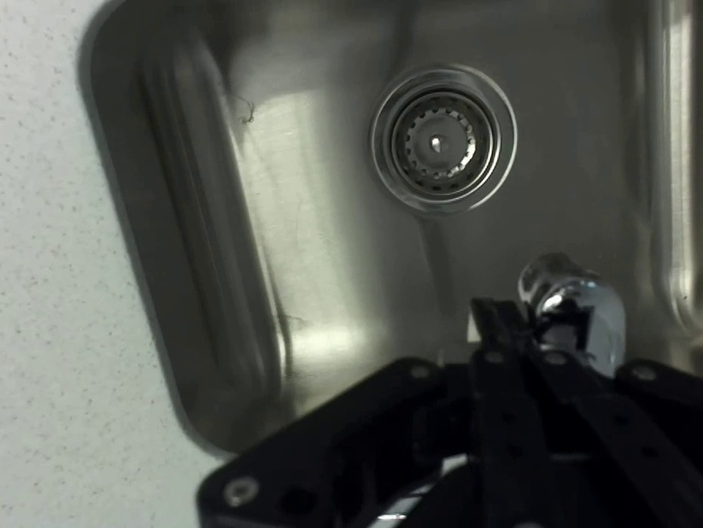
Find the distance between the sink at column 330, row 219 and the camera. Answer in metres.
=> 0.450
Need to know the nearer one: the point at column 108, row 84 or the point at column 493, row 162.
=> point at column 108, row 84
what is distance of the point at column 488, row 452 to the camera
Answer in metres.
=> 0.087
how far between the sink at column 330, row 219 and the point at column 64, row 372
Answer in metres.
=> 0.219
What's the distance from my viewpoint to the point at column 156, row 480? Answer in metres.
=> 0.339
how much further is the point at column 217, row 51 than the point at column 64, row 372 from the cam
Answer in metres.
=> 0.081
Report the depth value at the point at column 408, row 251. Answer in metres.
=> 0.455
